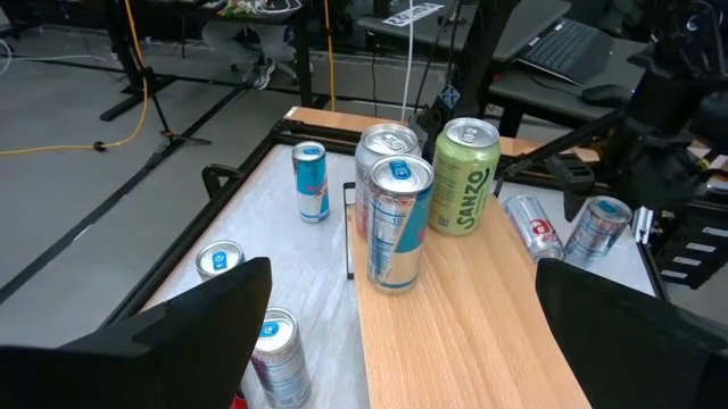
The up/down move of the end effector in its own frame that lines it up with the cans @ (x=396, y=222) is 60 mm down.
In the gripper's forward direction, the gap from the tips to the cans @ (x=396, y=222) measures 186 mm.
